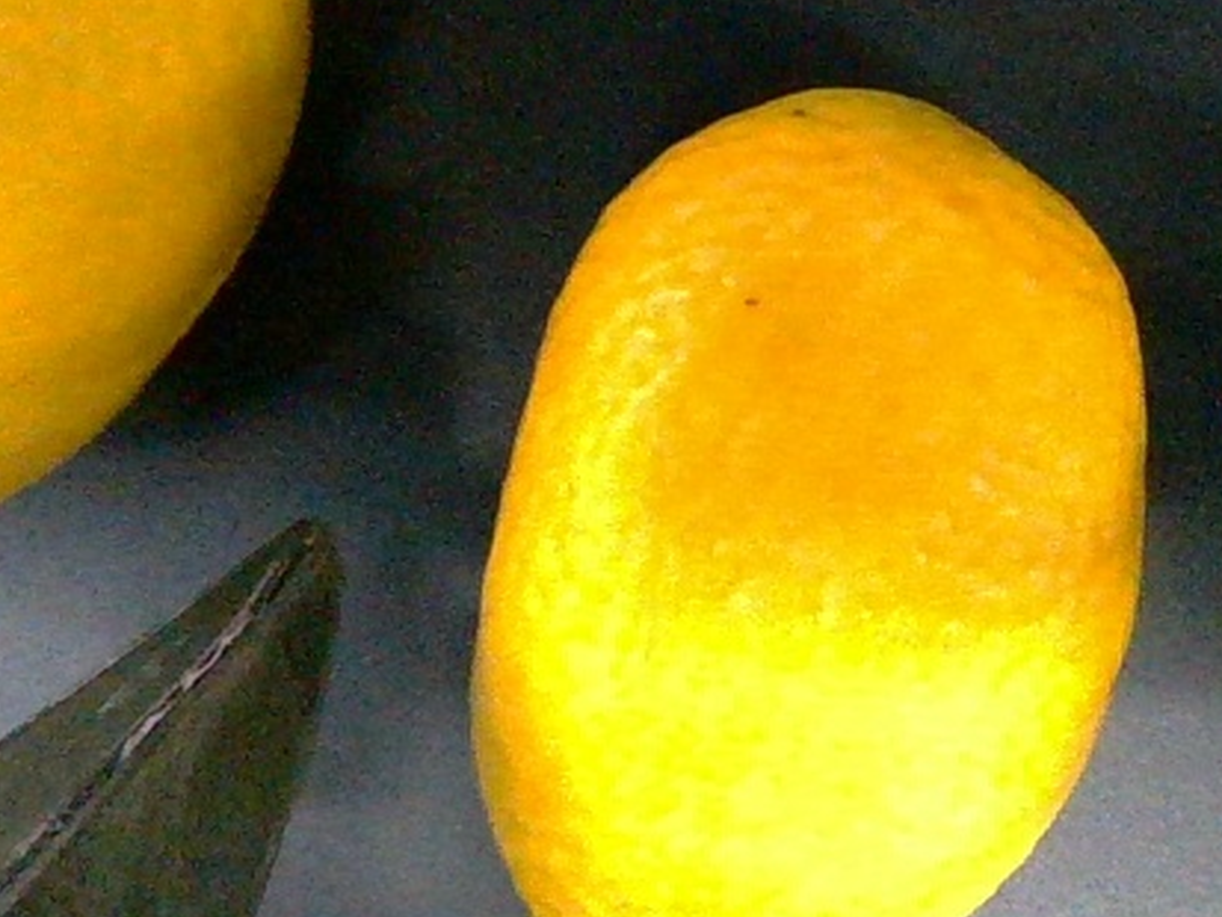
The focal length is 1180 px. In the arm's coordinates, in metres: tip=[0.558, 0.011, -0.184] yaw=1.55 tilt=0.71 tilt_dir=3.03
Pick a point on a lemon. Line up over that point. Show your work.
Lemon: pixel (815, 539)
Going straight down, the gripper lands at: (832, 568)
Gap right in the image ≈ -0.004 m
Gap up in the image ≈ 0.003 m
Image right, in the arm's axes = (cos(yaw), sin(yaw)) = (cos(1.55), sin(1.55)) = (0.021, 1.000)
Image up, in the arm's axes = (-sin(yaw), cos(yaw)) = (-1.000, 0.021)
Move = gap right · image right + gap up · image up = -0.004 · (0.021, 1.000) + 0.003 · (-1.000, 0.021) = (-0.003, -0.004) m
Target = tip + move = (0.558, 0.011) + (-0.003, -0.004) = (0.555, 0.007) m
Distance to move = √((-0.003)² + (-0.004)²) = 0.005 m
Lined up before moving (within 0.02 m)? 0.005 < 0.02, so yes
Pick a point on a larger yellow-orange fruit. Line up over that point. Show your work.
Larger yellow-orange fruit: pixel (1, 84)
Going straight down, the gripper lands at: (832, 568)
Gap right in the image ≈ -0.060 m
Gap up in the image ≈ 0.032 m
Image right, in the arm's axes = (cos(yaw), sin(yaw)) = (cos(1.55), sin(1.55)) = (0.021, 1.000)
Image up, in the arm's axes = (-sin(yaw), cos(yaw)) = (-1.000, 0.021)
Move = gap right · image right + gap up · image up = -0.060 · (0.021, 1.000) + 0.032 · (-1.000, 0.021) = (-0.033, -0.059) m
Target = tip + move = (0.558, 0.011) + (-0.033, -0.059) = (0.525, -0.048) m
Distance to move = √((-0.033)² + (-0.059)²) = 0.068 m
Lined up before moving (within 0.02 m)? 0.068 ≥ 0.02, so no
